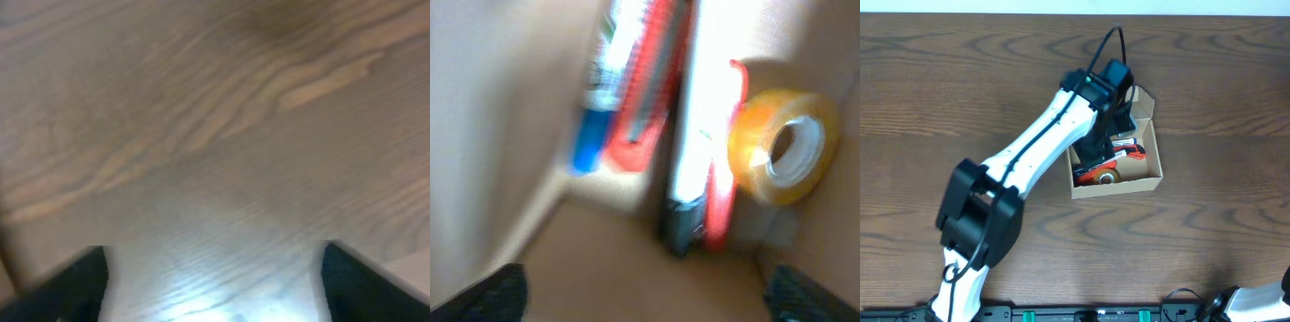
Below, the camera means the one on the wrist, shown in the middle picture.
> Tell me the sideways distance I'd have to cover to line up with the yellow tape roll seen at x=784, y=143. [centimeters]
Best guess: 7.7cm right.
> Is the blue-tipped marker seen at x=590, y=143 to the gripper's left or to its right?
left
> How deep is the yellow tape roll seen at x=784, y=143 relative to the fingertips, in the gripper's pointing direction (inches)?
Something like 3.4in.
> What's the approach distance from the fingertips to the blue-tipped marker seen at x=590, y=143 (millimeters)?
The blue-tipped marker seen at x=590, y=143 is 78mm ahead.
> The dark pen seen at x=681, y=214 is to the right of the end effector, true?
Yes.
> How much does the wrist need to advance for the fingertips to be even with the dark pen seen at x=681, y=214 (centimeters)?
That'd be 6.2cm.
